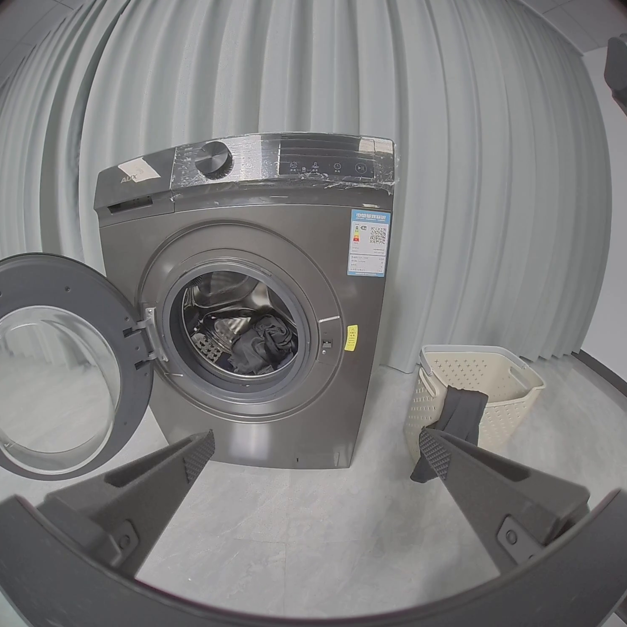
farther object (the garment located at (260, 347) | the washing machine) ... The washing machine
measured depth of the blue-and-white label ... 339 millimeters
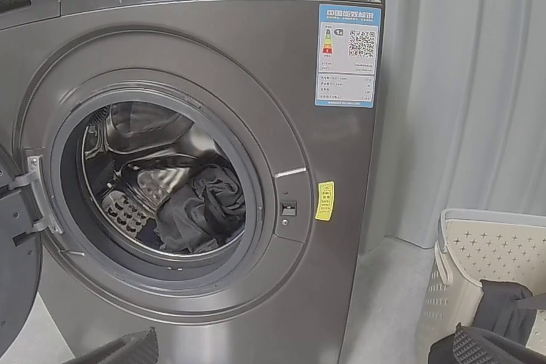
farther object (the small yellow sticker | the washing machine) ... The washing machine
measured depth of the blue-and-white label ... 318 millimeters
